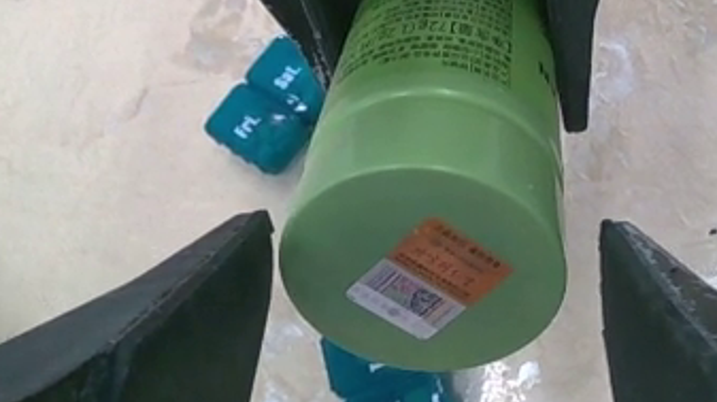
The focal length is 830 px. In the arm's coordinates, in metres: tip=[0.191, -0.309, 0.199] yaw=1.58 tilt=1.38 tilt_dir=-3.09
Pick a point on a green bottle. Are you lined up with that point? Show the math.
Green bottle: at (435, 120)
Spot straight below the gripper: (433, 241)
Error right in the picture ≈ 0.004 m
Error up in the picture ≈ 0.014 m
Picture right, in the arm's axes = (cos(yaw), sin(yaw)) = (cos(1.58), sin(1.58)) = (-0.009, 1.000)
Picture up, in the arm's axes = (-sin(yaw), cos(yaw)) = (-1.000, -0.009)
Move = error right × picture right + error up × picture up = 0.004 × (-0.009, 1.000) + 0.014 × (-1.000, -0.009) = (-0.014, 0.004) m
Target = tip + move = (0.191, -0.309) + (-0.014, 0.004) = (0.177, -0.305) m
Length of the move = √((-0.014)² + 0.004²) = 0.015 m
Lined up (within 0.02 m)? 0.015 < 0.02, so yes
